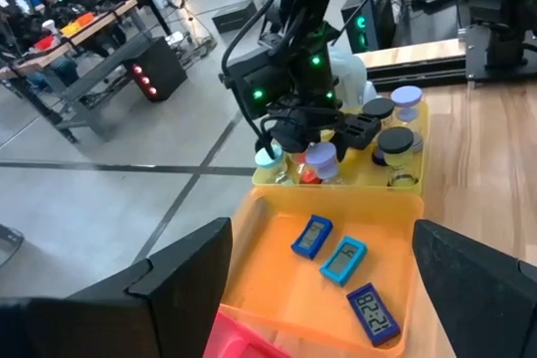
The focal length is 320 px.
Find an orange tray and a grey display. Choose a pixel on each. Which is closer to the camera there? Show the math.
Orange tray: pixel (280, 296), depth ≈ 42.8 cm
Grey display: pixel (373, 312), depth ≈ 36.3 cm
Depths: 36.3 < 42.8
Closer: grey display
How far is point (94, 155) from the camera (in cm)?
303.0
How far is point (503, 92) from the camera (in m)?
0.557
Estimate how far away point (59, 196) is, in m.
2.691
